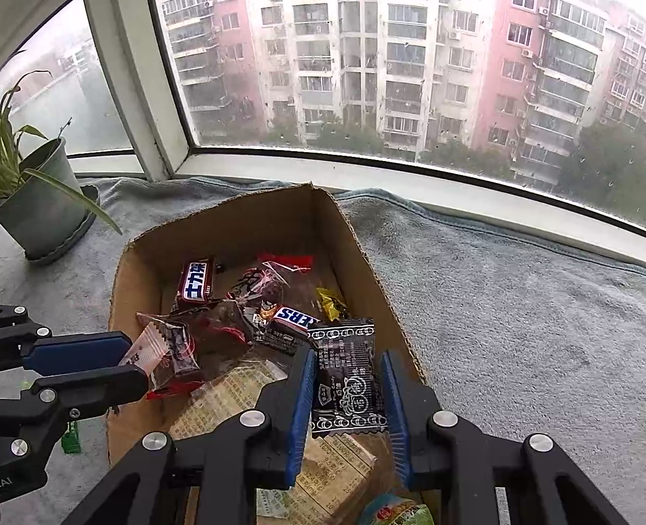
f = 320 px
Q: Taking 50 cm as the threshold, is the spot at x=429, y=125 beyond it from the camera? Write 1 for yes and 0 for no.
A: 0
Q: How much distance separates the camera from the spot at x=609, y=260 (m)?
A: That's 0.240 m.
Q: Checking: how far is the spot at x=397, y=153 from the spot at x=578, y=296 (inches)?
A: Looks like 8.9 in.
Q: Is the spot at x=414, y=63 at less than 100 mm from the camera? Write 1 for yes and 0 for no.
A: 0
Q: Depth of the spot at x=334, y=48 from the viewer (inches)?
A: 9.6 in.
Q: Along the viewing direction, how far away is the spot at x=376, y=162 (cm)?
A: About 32.3 cm.
